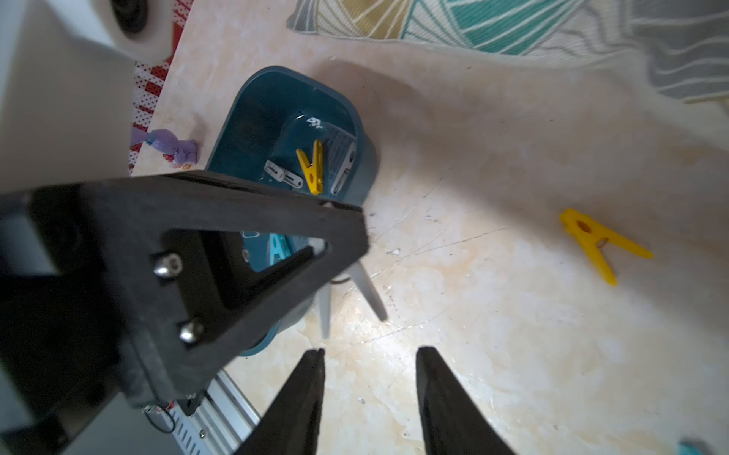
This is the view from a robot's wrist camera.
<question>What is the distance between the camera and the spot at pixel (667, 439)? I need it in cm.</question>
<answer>It's about 16.6 cm away.</answer>
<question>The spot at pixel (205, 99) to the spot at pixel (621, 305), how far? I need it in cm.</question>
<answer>Roughly 52.9 cm.</answer>
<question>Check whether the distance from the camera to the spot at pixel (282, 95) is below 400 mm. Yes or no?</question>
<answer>Yes.</answer>
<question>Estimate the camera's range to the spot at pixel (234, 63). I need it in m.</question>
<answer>0.369 m or so.</answer>
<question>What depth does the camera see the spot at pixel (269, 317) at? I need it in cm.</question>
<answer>Depth: 9.1 cm.</answer>
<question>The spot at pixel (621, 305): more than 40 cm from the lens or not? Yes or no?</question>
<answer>No.</answer>
